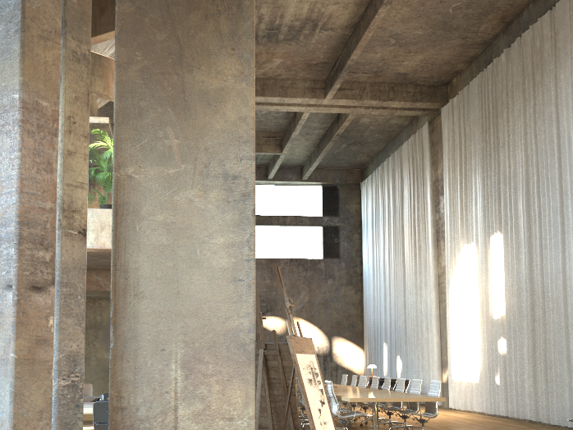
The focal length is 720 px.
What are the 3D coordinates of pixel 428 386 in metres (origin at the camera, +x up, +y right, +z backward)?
(-5.18, 4.27, -21.64)

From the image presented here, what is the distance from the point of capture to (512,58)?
57.5ft

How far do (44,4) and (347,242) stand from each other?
25796mm

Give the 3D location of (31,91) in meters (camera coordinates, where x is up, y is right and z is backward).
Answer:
(0.82, -1.69, -4.79)

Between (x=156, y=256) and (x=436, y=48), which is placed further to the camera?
(x=436, y=48)

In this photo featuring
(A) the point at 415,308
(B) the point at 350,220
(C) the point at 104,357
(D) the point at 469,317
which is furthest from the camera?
(B) the point at 350,220

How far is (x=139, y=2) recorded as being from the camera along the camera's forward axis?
19.0ft

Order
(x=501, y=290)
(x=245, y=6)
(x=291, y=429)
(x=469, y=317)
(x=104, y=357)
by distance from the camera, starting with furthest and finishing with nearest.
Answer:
(x=104, y=357), (x=469, y=317), (x=501, y=290), (x=291, y=429), (x=245, y=6)

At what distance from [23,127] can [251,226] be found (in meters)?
1.82

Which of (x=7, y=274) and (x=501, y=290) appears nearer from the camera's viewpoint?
(x=7, y=274)

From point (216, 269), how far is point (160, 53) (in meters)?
1.75

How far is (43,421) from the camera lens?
4.48 metres

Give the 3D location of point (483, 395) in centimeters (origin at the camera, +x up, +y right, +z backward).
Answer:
(-454, 493, -1806)

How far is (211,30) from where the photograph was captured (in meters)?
5.85

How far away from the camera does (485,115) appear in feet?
61.6

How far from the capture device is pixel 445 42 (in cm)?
1903

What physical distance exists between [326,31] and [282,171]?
481 inches

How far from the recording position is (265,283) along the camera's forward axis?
29.4 meters

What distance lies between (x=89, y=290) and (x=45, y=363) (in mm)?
14978

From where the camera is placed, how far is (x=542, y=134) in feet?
52.4

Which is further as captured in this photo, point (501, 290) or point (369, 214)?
point (369, 214)

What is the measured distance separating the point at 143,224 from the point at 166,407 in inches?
54.7

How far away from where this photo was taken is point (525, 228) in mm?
16270
